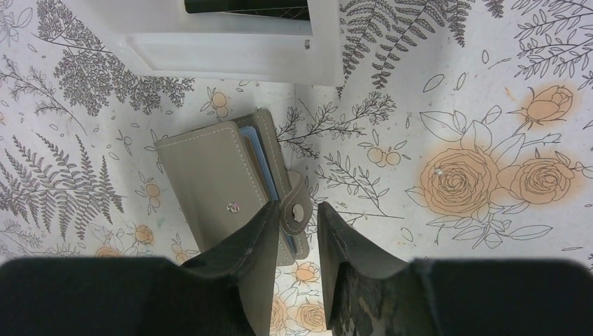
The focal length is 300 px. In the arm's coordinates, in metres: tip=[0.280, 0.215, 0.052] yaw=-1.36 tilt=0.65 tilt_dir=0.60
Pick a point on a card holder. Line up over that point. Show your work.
Card holder: pixel (227, 174)
Where the gripper would land: (319, 180)
Error right in the image ≈ -0.051 m
Error up in the image ≈ 0.007 m
Image right, in the arm's axes = (cos(yaw), sin(yaw)) = (cos(-1.36), sin(-1.36)) = (0.209, -0.978)
Image up, in the arm's axes = (-sin(yaw), cos(yaw)) = (0.978, 0.209)
Move = error right × image right + error up × image up = -0.051 × (0.209, -0.978) + 0.007 × (0.978, 0.209) = (-0.004, 0.051) m
New position = tip + move = (0.280, 0.215) + (-0.004, 0.051) = (0.276, 0.266) m
Distance to move = √((-0.004)² + 0.051²) = 0.051 m
Lined up already (within 0.02 m)? 0.051 ≥ 0.02, so no
